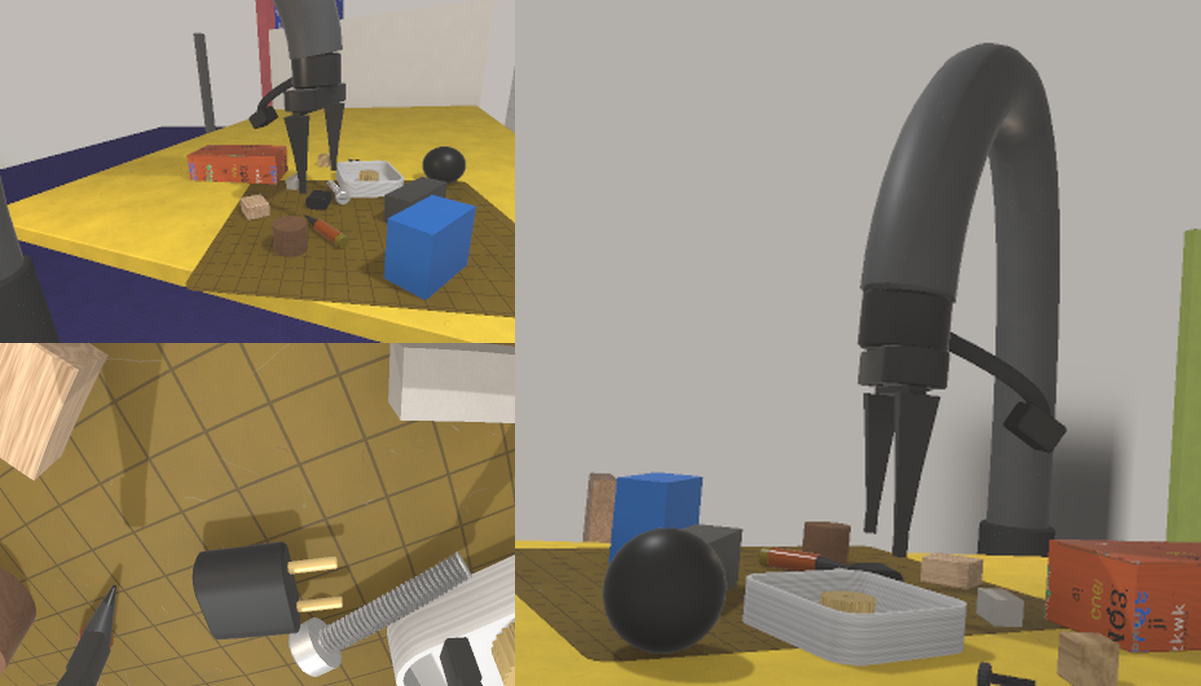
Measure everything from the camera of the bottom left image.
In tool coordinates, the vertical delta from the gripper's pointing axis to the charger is 0.9 centimeters up.
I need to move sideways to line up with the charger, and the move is 0.6 centimeters to the left.
